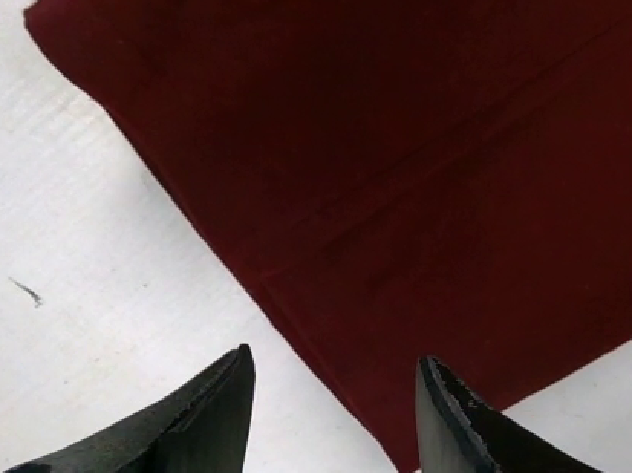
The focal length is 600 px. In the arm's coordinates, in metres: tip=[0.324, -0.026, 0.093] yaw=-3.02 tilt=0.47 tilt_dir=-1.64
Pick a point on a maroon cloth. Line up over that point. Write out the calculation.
Maroon cloth: at (487, 147)
Going straight down, the gripper lands at: (322, 253)
Gap right in the picture ≈ 0.059 m
Gap up in the picture ≈ 0.039 m
Picture right, in the arm's axes = (cos(yaw), sin(yaw)) = (cos(-3.02), sin(-3.02)) = (-0.993, -0.121)
Picture up, in the arm's axes = (-sin(yaw), cos(yaw)) = (0.121, -0.993)
Move = gap right · picture right + gap up · picture up = 0.059 · (-0.993, -0.121) + 0.039 · (0.121, -0.993) = (-0.054, -0.046) m
New position = tip + move = (0.324, -0.026) + (-0.054, -0.046) = (0.270, -0.072) m
Length of the move = √((-0.054)² + (-0.046)²) = 0.071 m
Lined up to begin with (within 0.02 m)? 0.071 ≥ 0.02, so no
